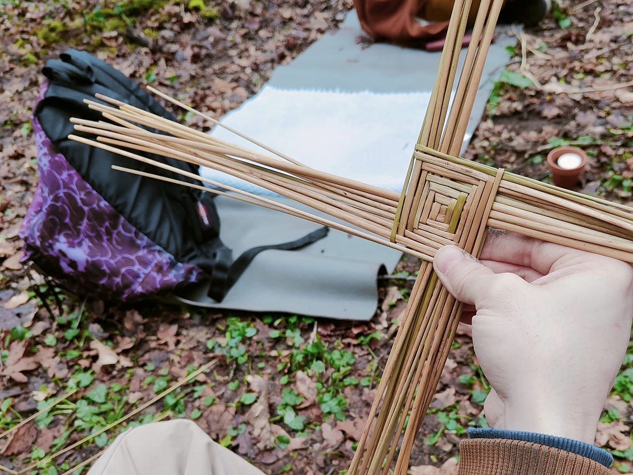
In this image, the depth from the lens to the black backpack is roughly one hundred ten centimetres.
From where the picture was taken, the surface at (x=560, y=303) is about fifty-five centimetres away.
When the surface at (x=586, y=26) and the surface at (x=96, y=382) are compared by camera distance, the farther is the surface at (x=586, y=26).
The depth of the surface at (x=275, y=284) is one hundred nineteen centimetres.
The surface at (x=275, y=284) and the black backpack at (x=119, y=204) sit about twenty-seven centimetres from each other.
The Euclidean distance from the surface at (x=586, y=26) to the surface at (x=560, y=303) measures one hundred thirty centimetres.
